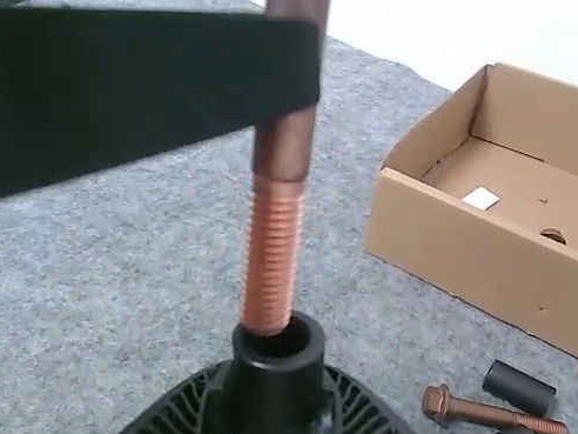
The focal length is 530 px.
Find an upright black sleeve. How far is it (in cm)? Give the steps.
Pixel: (279, 394)
Opposite edges: (234, 398), (326, 394)
Size in pixels = √((326 - 234)² + (398 - 394)²) = 92 px
Real size ≈ 2.0 cm
Depth = focal length × real size / size in pixels = 530 × 2.0 / 92 = 11.5 cm
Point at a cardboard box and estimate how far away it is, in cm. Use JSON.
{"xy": [484, 252], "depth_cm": 30.7}
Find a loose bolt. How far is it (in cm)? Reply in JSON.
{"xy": [492, 412], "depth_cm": 27.8}
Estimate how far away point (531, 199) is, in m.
0.410
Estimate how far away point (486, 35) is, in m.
0.475
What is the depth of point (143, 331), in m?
0.312
